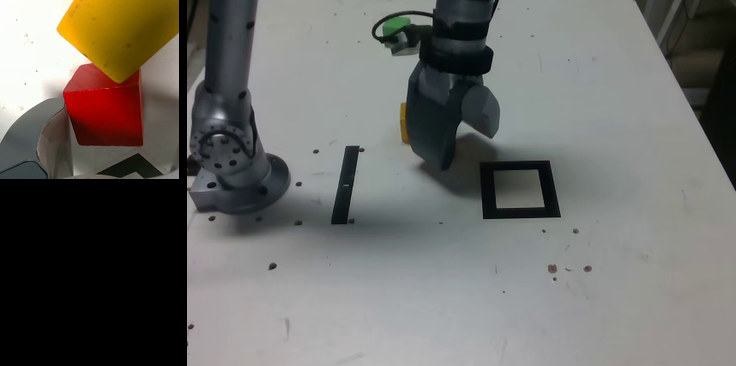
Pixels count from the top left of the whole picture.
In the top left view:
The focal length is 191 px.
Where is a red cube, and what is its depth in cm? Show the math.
Position in the image: (105, 110)
Endpoints: (65, 104), (142, 104)
Size in the image = 142 - 65 = 77 px
Real size ≈ 4.2 cm
Depth = focal length * real size / size in the image = 191 * 4.2 / 77 = 10.4 cm
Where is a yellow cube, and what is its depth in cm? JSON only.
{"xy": [125, 32], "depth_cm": 8.0}
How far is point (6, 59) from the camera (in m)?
0.151
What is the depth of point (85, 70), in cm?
12.2
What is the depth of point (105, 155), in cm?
18.1
